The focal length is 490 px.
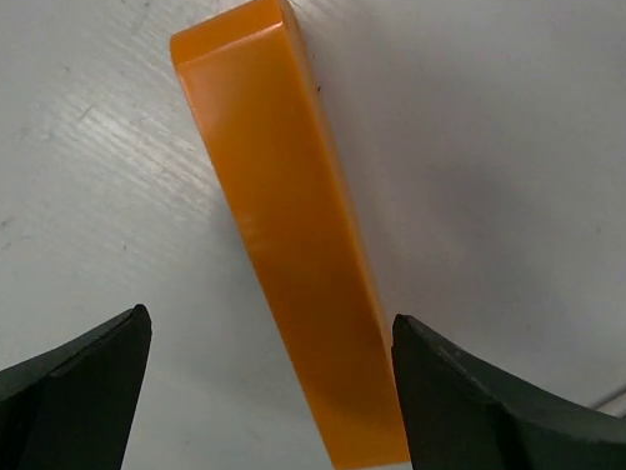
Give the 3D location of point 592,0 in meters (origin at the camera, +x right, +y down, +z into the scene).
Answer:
(0.090, -0.075, 0.166)

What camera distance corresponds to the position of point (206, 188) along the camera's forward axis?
19.1 centimetres

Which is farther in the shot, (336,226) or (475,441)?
(336,226)

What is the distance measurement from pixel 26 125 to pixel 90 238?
0.049 meters

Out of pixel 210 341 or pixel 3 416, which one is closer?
pixel 3 416

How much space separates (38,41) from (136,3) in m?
0.040

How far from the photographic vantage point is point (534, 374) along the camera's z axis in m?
0.214

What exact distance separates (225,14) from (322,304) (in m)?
0.087

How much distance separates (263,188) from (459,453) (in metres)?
0.084

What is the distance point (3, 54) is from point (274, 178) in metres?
0.121

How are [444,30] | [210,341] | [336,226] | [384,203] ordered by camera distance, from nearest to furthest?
1. [336,226]
2. [444,30]
3. [384,203]
4. [210,341]

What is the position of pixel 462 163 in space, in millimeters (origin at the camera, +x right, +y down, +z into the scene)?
(55, -26, 184)

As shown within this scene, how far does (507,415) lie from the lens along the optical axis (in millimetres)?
74

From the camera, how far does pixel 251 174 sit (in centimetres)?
13.8

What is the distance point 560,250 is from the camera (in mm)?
195

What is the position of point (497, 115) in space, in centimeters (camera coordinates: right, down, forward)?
(6.5, -4.2, 17.9)

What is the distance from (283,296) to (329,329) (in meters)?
0.018

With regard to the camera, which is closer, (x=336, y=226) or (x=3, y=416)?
(x=3, y=416)

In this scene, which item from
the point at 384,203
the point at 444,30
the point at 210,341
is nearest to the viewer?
the point at 444,30

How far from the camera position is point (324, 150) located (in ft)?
0.448

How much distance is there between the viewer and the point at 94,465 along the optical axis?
10.4 cm

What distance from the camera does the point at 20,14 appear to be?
0.172 m

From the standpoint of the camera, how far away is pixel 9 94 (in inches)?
7.13
